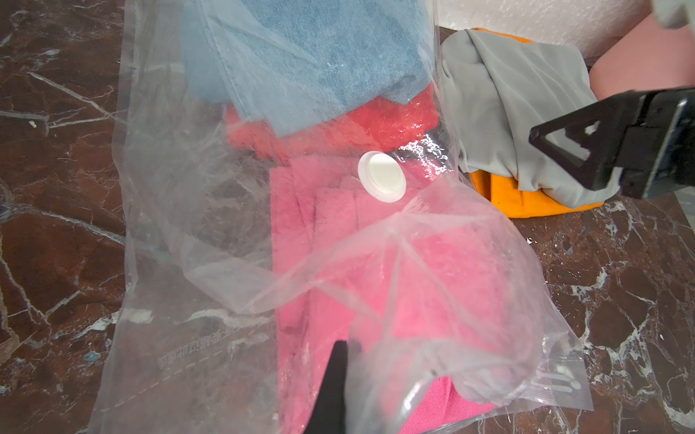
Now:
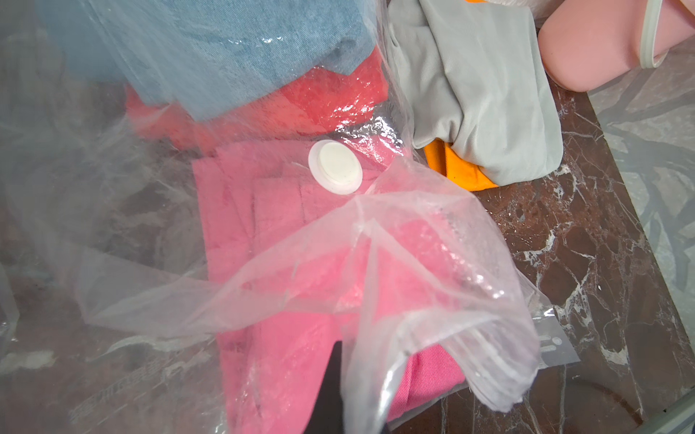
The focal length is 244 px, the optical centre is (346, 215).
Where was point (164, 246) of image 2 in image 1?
[239, 237]
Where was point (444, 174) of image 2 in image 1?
[488, 198]
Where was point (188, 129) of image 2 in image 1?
[270, 141]
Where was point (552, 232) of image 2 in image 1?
[603, 270]
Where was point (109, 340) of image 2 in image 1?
[191, 309]
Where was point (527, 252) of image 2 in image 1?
[574, 286]
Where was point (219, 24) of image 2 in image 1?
[307, 60]
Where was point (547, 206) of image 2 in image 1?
[598, 242]
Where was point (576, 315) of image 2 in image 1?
[632, 362]
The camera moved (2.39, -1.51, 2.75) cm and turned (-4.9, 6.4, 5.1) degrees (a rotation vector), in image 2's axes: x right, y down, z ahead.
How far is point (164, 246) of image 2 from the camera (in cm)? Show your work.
In image 1: (239, 237)
Lens distortion: small
Corrected for the turn = (239, 237) rotated by (4.9, -6.4, -5.1) degrees = (207, 228)
Parallax in x = 207 - 164 = 43 px
Pixels from centre = 207 - 346 = -139 px
Depth = (focal length * move right - pixels from centre * move ahead) / parallax = (244 * 2.39 - (-139) * 2.75) / 43 = (583.16 - (-382.25)) / 43 = 965.41 / 43 = 22.5 cm
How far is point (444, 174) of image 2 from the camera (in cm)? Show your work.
In image 1: (488, 198)
Lens distortion: small
Corrected for the turn = (488, 198) rotated by (4.9, -6.4, -5.1) degrees = (452, 168)
Parallax in x = 452 - 444 = 8 px, too small to triangulate
Depth ≈ 32.6 cm
